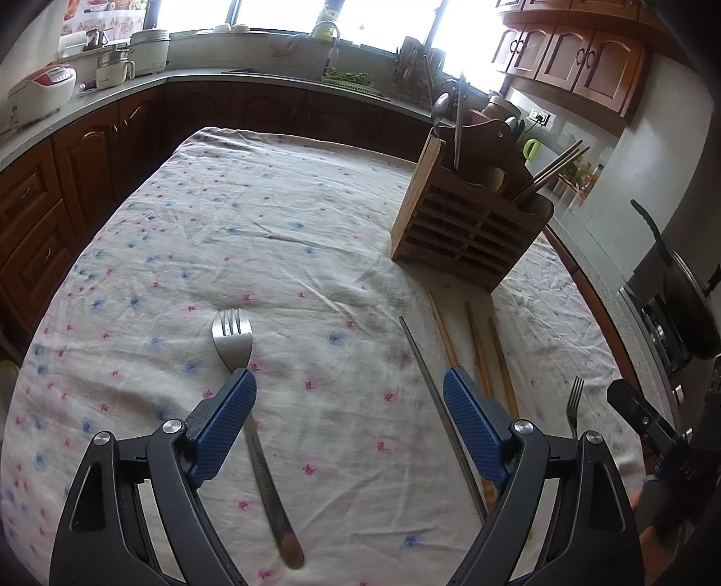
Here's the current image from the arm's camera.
Depth of the surface at (230, 117) from the viewer? -> ~101.0 cm.
Let me know the depth of the surface at (479, 218). -> ~25.2 cm.
What depth does the camera see the surface at (572, 306) at? -> ~37.7 cm.
Which one is more in the foreground, the surface at (560, 247) or the surface at (536, 255)? -> The surface at (536, 255).
Work out how far the surface at (394, 208) is from the camera's viewpoint. -> ~38.1 cm.
What's the camera's distance to the surface at (451, 451)? -> ~17.3 cm.
